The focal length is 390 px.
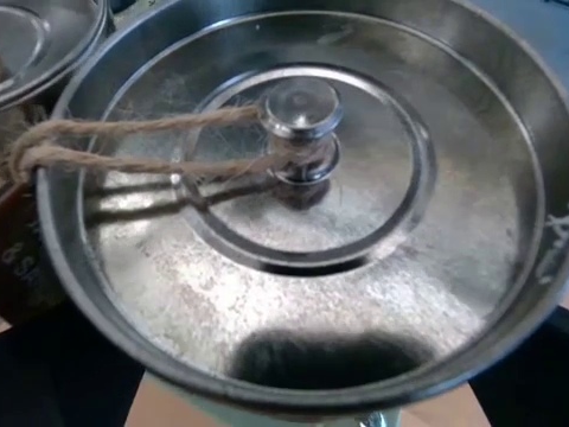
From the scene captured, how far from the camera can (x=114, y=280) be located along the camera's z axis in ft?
0.248

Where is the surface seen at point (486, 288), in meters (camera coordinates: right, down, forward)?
(0.040, 0.015, 0.077)

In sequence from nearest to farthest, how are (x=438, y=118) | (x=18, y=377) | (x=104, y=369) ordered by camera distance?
(x=18, y=377) → (x=104, y=369) → (x=438, y=118)

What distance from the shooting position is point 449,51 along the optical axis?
106 mm

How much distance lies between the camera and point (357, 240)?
0.265 ft

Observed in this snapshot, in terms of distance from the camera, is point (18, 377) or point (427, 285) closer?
point (18, 377)

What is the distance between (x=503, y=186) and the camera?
0.291ft

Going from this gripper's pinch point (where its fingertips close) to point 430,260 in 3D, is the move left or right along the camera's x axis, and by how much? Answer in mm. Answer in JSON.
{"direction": "right", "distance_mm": 24}

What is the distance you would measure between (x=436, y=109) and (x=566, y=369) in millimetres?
63

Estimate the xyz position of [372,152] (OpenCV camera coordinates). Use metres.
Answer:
(0.021, -0.014, 0.092)

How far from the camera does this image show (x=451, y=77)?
10.4 cm

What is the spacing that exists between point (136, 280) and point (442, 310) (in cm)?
6.0

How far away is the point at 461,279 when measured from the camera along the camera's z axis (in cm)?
7.8

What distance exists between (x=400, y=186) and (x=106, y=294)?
67 mm

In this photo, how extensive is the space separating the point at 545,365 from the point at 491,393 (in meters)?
0.019

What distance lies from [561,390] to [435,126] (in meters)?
0.061

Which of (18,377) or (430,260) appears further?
(430,260)

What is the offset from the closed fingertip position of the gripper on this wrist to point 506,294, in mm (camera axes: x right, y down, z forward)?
(38, -2, -33)

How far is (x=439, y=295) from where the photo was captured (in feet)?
0.251

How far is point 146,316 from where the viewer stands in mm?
73

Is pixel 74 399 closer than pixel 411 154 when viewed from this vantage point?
Yes

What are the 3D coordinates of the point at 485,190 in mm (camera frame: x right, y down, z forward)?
(45, -5, 89)

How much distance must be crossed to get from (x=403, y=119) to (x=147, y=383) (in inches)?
9.66

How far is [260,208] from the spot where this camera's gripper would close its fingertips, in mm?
34

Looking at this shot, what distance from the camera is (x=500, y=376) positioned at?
8.3 centimetres

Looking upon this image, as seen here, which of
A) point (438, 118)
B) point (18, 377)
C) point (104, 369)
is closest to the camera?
point (18, 377)
